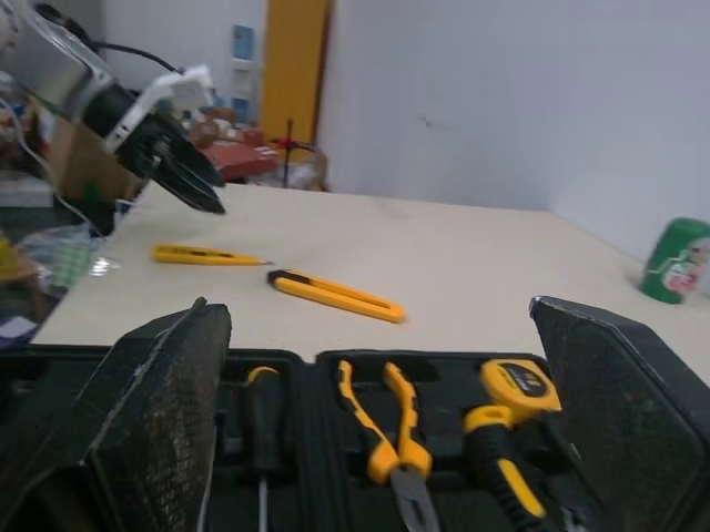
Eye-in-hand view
Of the spot at (x=383, y=365) and the spot at (x=283, y=477), which one is farther from the camera? -> The spot at (x=383, y=365) is farther.
Length of the straight line joining the spot at (x=249, y=435) and the spot at (x=496, y=493) (millimeters)? -> Close to 135mm.
For this image, determine the depth of the spot at (x=413, y=441). Report lengths in millimeters. -> Roughly 243mm.
